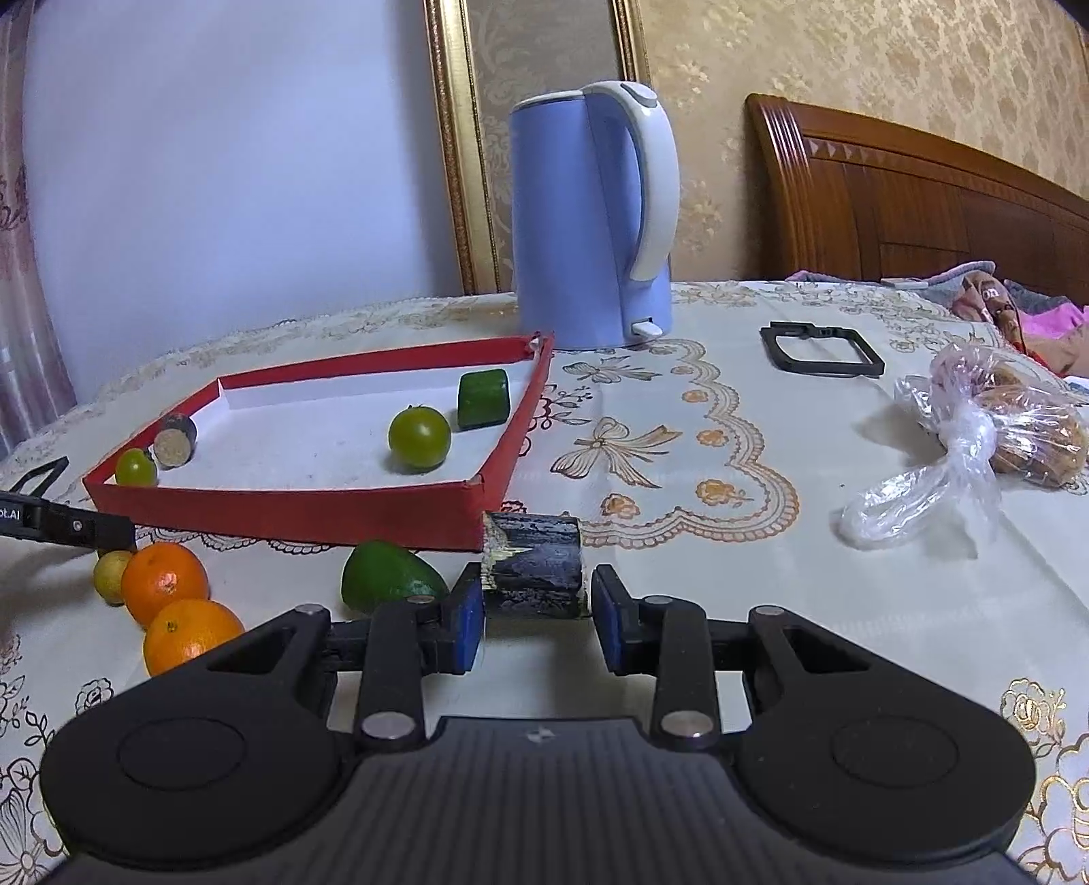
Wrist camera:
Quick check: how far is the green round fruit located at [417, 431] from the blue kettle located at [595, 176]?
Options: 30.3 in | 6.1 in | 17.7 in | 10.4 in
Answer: 10.4 in
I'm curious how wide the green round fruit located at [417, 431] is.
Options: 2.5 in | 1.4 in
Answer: 1.4 in
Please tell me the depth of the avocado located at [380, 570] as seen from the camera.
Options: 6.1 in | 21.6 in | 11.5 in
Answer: 6.1 in
